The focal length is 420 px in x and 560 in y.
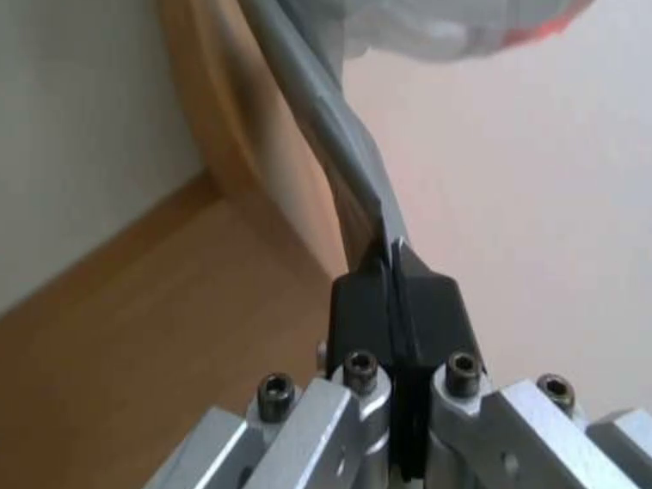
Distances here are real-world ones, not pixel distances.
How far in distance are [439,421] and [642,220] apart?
0.422 meters

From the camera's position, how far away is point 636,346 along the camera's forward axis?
14.71 inches

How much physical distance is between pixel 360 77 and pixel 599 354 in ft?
1.168

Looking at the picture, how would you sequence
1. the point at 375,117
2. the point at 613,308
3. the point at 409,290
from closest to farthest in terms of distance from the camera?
the point at 409,290 < the point at 613,308 < the point at 375,117

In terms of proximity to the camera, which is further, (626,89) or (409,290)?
(626,89)

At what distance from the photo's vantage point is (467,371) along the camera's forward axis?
89 millimetres

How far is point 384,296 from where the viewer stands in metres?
0.118

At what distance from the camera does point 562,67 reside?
0.454 meters

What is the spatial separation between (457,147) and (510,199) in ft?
0.249

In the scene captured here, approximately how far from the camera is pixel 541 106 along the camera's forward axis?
0.452 meters

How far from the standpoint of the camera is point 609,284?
39.3cm

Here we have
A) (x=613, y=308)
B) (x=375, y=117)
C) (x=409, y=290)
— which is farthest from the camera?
(x=375, y=117)

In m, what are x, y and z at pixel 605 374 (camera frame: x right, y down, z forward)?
(0.265, 0.093, 0.378)

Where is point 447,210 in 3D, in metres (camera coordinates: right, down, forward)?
(0.137, -0.029, 0.463)

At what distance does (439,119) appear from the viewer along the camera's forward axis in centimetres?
49.0

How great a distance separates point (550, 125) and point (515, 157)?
1.78 inches

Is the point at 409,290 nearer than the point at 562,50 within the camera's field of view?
Yes

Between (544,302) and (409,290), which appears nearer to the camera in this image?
(409,290)

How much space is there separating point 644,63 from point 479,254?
0.233m

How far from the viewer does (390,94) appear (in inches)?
20.35

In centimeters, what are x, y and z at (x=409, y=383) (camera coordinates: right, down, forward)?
(2.0, 2.5, 9.8)

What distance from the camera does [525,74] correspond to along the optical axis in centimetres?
46.7

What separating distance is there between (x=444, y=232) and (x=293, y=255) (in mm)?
302
